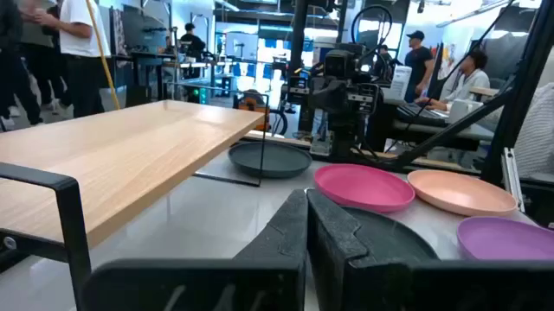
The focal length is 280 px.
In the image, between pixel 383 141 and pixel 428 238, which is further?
pixel 383 141

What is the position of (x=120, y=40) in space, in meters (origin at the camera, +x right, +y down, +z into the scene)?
(-1.992, -1.488, 3.486)

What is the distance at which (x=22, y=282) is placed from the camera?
0.976 feet

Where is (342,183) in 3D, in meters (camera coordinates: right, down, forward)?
(0.133, 0.053, 0.596)

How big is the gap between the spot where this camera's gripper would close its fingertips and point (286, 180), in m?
0.499

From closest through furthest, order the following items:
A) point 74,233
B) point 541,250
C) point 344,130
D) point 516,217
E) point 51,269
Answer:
point 74,233, point 51,269, point 541,250, point 516,217, point 344,130

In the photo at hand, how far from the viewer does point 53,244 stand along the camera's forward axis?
14.1cm

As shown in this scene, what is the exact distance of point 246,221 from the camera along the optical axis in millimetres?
449

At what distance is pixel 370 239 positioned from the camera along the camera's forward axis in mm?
66

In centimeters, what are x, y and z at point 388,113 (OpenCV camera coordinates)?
(38.3, -15.8, 98.4)

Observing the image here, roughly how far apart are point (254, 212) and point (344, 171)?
10.14 inches

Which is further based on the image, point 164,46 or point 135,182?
point 164,46

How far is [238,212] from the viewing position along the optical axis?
0.471m

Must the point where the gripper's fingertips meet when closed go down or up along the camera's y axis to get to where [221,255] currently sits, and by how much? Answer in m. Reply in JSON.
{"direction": "down", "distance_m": 0.110}

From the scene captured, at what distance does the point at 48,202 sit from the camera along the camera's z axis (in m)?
0.172

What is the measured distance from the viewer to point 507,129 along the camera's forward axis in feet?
2.058

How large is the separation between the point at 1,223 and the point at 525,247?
0.614 meters

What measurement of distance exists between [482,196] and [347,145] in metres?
0.310

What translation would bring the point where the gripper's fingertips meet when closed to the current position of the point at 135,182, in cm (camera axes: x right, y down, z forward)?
(-11.9, -0.1, 10.2)

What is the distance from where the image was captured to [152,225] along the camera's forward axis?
0.418m

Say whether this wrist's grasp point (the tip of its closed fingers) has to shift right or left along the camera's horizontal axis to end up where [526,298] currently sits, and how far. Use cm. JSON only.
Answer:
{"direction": "right", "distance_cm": 2.1}

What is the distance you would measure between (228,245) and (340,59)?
0.415 meters

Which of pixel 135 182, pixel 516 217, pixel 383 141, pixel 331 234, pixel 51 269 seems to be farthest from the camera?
pixel 383 141

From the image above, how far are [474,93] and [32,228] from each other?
3448mm

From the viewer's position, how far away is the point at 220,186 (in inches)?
21.83

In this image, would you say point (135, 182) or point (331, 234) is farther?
point (135, 182)

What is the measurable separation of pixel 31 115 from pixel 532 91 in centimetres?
411.8
